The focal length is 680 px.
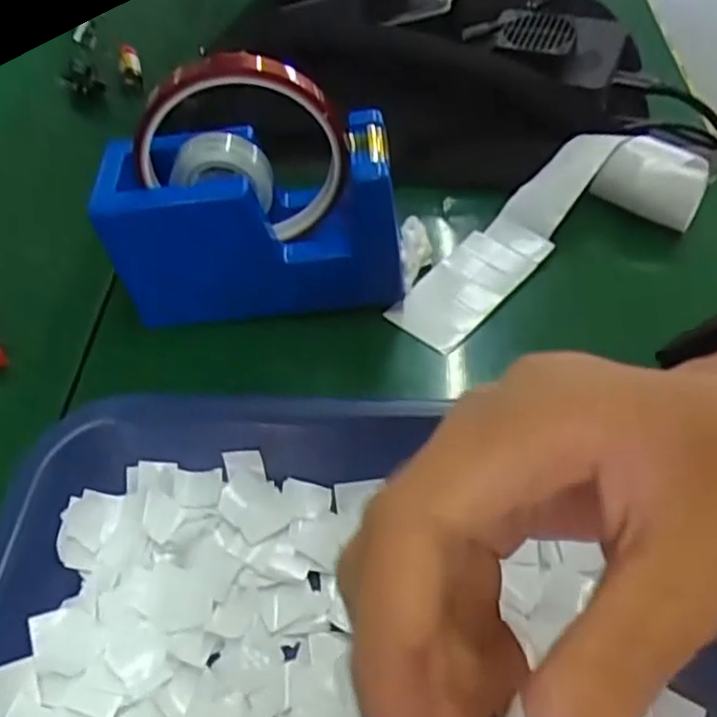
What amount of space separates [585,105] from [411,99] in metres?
0.099

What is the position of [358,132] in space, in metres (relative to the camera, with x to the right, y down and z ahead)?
(0.000, -0.099, 0.297)

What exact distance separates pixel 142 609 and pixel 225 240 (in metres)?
0.152

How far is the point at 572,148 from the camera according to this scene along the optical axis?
36.9cm

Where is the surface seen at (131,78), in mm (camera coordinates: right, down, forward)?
(-157, -194, 469)

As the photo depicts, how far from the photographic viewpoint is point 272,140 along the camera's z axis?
1.231 ft

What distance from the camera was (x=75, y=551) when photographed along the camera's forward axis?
250mm

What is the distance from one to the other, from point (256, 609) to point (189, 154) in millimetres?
189

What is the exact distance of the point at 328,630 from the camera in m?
0.240

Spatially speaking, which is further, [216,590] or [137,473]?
[137,473]

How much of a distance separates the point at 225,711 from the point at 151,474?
0.308ft

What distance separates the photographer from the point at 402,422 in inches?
10.36

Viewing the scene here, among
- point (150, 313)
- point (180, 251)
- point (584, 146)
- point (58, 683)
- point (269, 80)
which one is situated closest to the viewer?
point (58, 683)

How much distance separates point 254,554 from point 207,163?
165mm

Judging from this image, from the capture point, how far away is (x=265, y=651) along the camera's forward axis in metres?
0.233

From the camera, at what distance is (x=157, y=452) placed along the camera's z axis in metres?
0.269

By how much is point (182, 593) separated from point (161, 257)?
14.4 cm

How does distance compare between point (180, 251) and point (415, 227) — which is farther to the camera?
point (415, 227)

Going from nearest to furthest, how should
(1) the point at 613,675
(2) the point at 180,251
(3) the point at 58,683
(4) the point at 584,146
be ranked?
1. (1) the point at 613,675
2. (3) the point at 58,683
3. (2) the point at 180,251
4. (4) the point at 584,146

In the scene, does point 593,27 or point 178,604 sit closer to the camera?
point 178,604

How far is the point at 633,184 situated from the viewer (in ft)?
1.164

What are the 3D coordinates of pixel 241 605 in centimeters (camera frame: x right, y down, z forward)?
(-4.2, 8.8, 24.3)

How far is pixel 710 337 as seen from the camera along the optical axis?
0.688ft
